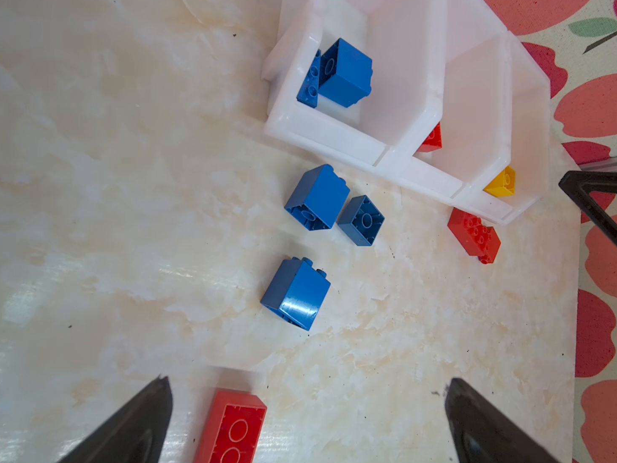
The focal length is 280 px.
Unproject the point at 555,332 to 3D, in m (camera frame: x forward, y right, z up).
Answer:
(0.532, 0.463, -0.178)

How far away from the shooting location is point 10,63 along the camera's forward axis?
151mm

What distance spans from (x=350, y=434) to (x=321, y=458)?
3.4 centimetres

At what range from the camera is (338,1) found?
10.94 inches

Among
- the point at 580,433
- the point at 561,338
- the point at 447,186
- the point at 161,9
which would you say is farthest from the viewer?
the point at 580,433

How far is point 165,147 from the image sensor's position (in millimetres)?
190

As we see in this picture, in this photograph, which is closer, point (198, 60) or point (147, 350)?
point (147, 350)

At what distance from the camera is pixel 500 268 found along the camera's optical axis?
1.406 feet

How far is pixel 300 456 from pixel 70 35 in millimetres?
319

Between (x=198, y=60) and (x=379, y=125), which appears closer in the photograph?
(x=198, y=60)

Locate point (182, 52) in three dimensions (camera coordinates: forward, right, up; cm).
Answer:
(19.9, -8.9, 11.8)

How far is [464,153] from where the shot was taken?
0.314 m

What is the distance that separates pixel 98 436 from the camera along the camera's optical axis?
6.8 cm

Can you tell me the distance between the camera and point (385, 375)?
0.290 metres

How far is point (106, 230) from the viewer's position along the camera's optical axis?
0.171 meters

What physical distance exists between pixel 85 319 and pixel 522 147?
0.481 meters

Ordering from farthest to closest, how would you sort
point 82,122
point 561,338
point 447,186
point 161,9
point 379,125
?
point 561,338
point 447,186
point 379,125
point 161,9
point 82,122

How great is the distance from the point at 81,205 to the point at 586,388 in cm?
90.4

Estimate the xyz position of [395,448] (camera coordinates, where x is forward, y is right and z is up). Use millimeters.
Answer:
(293, 89, -209)

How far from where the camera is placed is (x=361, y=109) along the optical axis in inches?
11.24

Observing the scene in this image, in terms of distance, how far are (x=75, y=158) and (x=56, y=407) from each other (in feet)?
0.427

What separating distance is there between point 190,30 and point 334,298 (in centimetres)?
22.8

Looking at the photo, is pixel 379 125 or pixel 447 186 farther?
pixel 447 186
